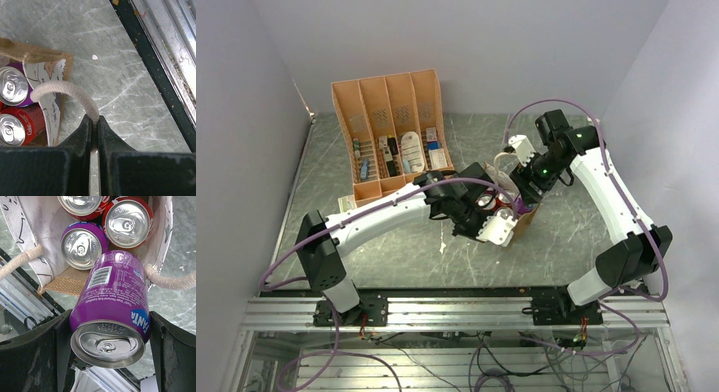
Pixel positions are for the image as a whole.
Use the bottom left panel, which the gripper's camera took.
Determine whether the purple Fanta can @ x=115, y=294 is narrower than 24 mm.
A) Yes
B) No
B
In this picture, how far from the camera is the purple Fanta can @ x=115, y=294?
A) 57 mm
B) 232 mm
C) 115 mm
C
